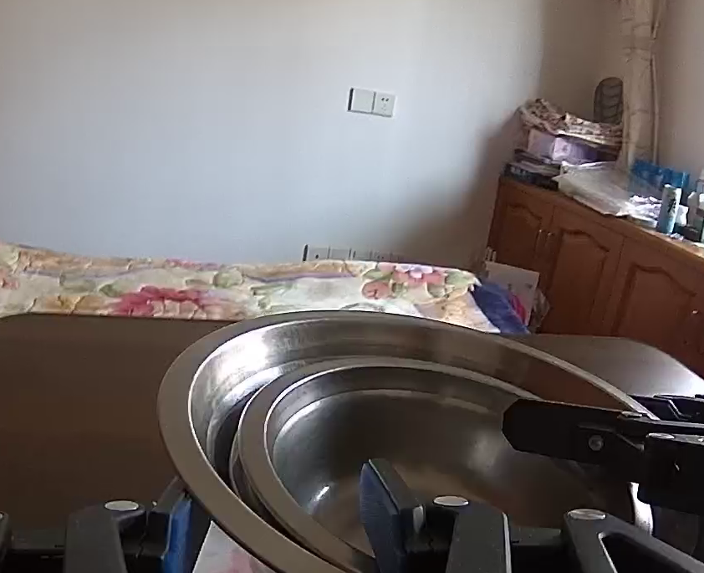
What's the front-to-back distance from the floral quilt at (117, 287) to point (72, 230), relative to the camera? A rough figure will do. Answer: 0.8 metres.
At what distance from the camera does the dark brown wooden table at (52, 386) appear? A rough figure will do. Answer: 0.4 metres.
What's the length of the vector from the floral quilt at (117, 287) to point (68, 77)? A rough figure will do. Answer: 1.0 metres.
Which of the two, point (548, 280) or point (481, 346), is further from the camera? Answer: Point (548, 280).
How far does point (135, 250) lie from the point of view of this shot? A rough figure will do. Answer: 2.1 metres.
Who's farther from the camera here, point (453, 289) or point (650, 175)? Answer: Point (650, 175).
